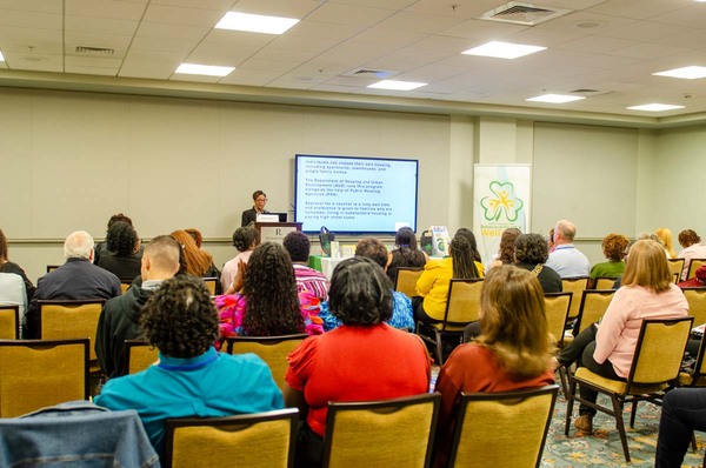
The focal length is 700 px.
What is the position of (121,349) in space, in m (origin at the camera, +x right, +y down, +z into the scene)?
(-1.12, 0.56, 3.38)

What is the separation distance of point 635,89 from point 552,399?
8.27 m

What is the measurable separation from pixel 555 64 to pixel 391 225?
13.7 feet

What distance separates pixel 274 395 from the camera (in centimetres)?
220

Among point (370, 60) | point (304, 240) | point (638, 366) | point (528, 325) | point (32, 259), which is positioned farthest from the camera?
point (32, 259)

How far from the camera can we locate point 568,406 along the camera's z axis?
14.6 ft

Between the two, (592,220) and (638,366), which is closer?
(638,366)

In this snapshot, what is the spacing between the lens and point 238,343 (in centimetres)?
308

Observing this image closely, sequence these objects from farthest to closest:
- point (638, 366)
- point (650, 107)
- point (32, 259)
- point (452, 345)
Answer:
point (650, 107), point (32, 259), point (452, 345), point (638, 366)

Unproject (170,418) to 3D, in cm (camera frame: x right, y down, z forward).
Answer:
(-52, 52, 197)

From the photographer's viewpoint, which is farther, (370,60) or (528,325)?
(370,60)

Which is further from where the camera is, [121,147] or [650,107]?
[650,107]

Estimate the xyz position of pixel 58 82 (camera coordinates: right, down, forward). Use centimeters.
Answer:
(-374, -192, 884)

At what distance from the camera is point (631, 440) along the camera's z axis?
4406 millimetres

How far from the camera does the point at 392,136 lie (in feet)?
37.2

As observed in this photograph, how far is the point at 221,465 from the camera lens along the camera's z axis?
1.96m

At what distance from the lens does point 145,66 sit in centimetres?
812

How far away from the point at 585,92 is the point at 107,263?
23.6 feet

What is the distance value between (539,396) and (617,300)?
1913 millimetres

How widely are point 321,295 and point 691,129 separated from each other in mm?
11286

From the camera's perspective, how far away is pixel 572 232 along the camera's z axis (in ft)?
21.8

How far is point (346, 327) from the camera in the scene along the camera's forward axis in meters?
2.45

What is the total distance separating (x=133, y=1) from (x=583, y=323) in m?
4.22
